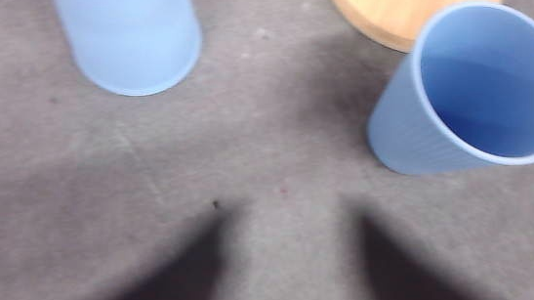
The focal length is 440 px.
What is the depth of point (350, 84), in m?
0.323
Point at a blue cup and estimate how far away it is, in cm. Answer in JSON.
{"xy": [482, 93], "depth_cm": 27.7}
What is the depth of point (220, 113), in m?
0.301
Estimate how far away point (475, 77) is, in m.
0.274
